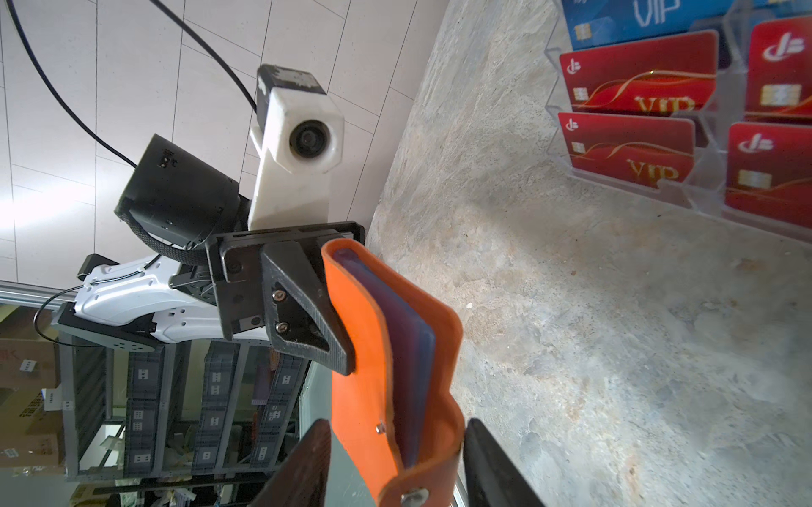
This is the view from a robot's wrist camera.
How far ahead of your fingertips is the card holder near <362, 421>, counting only the way the gripper faces?
about 2.2 cm

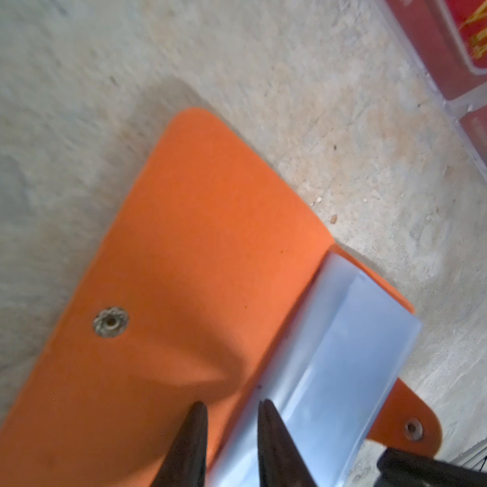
How far ahead of your fingertips is the orange cover near <216, 244>, counting only the way the gripper faces?
about 1.2 cm

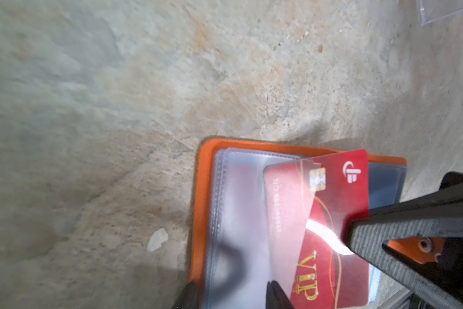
How far ahead of your fingertips is the red credit card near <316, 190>, counting only the way the gripper faces?
about 3.0 cm

